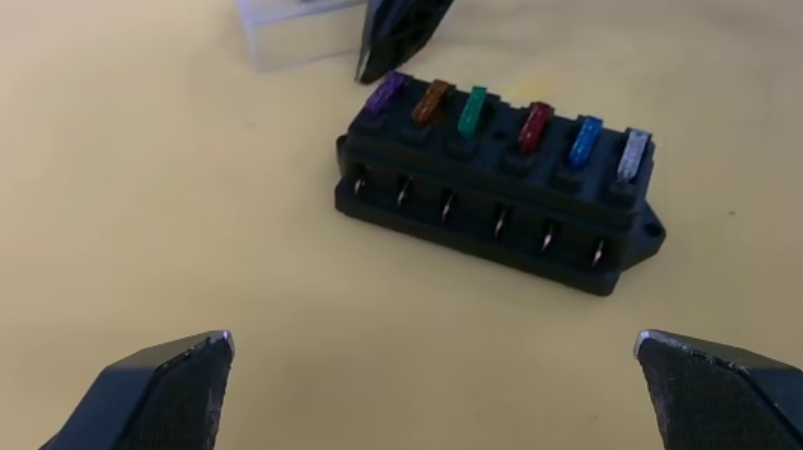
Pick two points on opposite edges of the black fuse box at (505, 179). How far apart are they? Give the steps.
Physical size ≈ 10.2 cm
Opposite edges: (349, 129), (665, 230)
Apparent size = √((665 − 349)² + (230 − 129)²) = 332 px
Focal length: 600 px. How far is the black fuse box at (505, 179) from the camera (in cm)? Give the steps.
Distance from the camera = focal length × physical size / apparent size = 600 × 10.2 / 332 = 18.4 cm
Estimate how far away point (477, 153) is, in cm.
17.7
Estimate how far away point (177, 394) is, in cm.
7.7
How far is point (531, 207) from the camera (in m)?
0.171
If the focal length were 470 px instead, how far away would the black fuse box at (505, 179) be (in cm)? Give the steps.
Distance from the camera = focal length × physical size / apparent size = 470 × 10.2 / 332 = 14.4 cm
